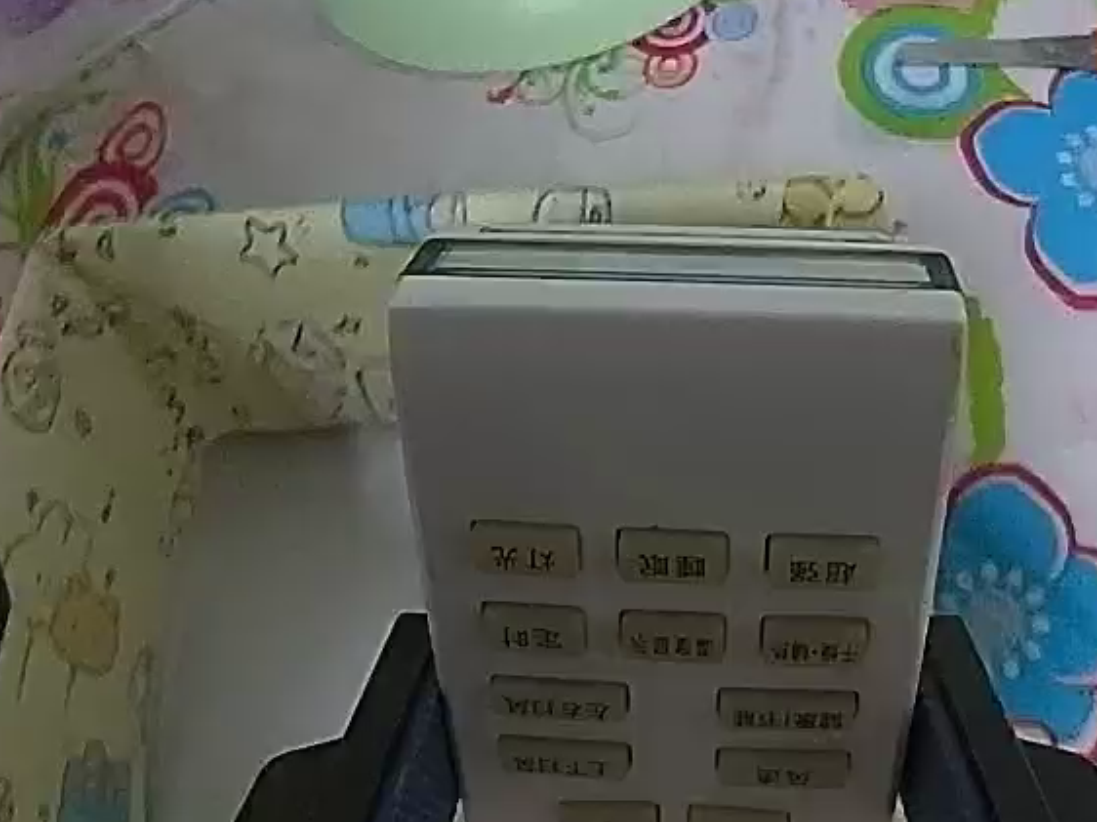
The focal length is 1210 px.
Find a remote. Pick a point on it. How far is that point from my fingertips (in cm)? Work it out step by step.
Where the fingertips would meet: pixel (689, 676), depth ~ 12.9 cm
Remote: pixel (672, 668), depth ~ 9.9 cm
Ahead = object depth - fingertip depth = 9.9 - 12.9 = -3.0 cm
Right of the fingertips ~ -0.2 cm
Down from the fingertips ~ -0.9 cm
Straight-line distance = sqrt(ahead**2 + right**2 + down**2) = sqrt((-3.0)**2 + (-0.2)**2 + (-0.9)**2) = 3.1 cm
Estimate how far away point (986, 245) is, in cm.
33.1
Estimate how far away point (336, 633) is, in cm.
28.9
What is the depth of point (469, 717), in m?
0.103
